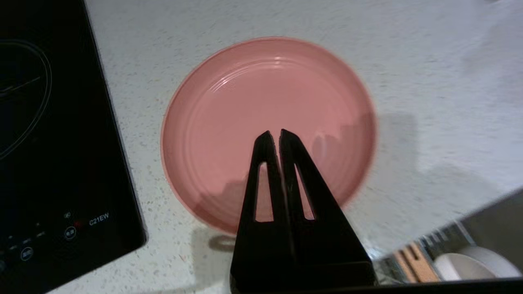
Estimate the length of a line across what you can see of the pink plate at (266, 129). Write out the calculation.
Physical size ≈ 19.7 cm
Edges: (162, 158), (371, 102)
Apparent size = √((371 - 162)² + (158 - 102)²) = 216 px
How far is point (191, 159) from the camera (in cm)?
26.4
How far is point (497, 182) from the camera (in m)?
0.221
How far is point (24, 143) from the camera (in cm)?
29.2
